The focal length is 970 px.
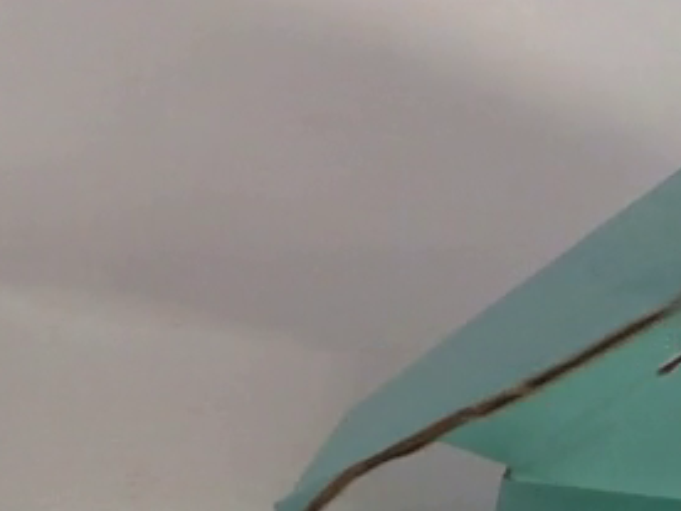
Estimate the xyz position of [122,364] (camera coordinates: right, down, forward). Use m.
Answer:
(-0.049, 0.024, 0.213)

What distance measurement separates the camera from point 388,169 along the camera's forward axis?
0.28m

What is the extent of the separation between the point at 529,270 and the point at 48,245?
0.15 m

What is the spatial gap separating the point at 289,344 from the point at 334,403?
0.02 metres

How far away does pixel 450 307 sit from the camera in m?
0.27

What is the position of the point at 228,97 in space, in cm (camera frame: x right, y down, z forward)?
(-3.0, -4.2, 25.9)

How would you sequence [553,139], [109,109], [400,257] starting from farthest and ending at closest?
1. [553,139]
2. [400,257]
3. [109,109]

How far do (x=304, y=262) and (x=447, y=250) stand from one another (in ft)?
0.16

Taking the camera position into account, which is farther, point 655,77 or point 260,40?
point 655,77

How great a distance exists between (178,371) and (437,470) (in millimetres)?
73

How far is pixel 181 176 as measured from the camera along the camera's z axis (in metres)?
0.24

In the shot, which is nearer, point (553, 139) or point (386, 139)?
point (386, 139)

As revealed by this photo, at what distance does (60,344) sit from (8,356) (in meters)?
0.01

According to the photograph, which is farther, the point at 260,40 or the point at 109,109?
the point at 260,40

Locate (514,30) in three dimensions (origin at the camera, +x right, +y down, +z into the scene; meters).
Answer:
(0.058, -0.075, 0.336)

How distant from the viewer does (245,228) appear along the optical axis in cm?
24.5

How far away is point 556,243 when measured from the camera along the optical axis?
1.001 feet

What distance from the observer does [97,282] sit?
21.8cm

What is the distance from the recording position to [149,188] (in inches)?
9.25

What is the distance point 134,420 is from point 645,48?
0.26 meters

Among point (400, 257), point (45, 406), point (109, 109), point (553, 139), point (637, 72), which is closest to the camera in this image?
point (45, 406)

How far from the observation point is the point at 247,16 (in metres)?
0.28

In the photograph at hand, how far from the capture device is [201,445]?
21.5 centimetres
